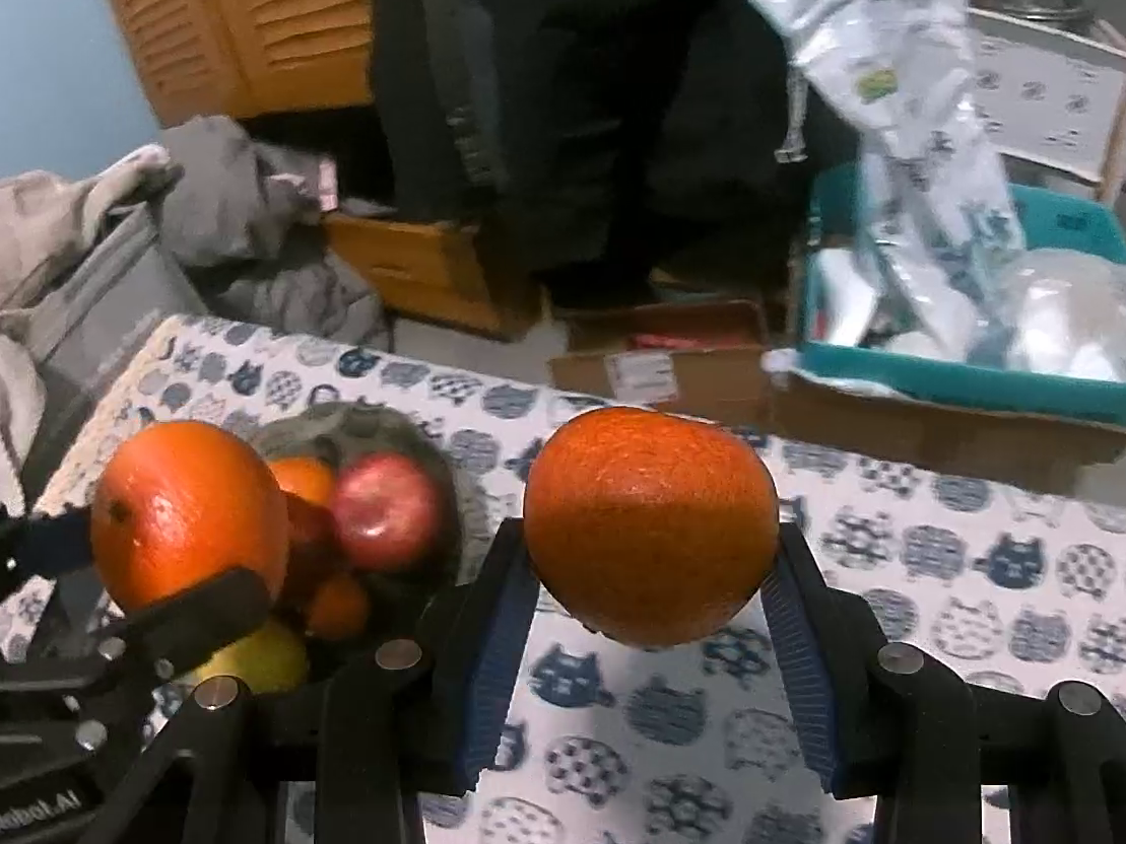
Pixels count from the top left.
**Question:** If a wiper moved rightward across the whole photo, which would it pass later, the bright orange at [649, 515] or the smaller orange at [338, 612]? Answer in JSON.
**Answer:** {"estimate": "the bright orange"}

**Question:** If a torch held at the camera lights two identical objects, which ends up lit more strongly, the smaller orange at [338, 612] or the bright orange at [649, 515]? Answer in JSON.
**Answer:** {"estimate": "the bright orange"}

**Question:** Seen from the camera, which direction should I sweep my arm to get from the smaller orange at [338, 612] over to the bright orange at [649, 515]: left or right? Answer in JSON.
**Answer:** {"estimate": "right"}

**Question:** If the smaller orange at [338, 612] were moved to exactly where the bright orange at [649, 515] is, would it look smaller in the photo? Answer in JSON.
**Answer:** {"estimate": "no"}

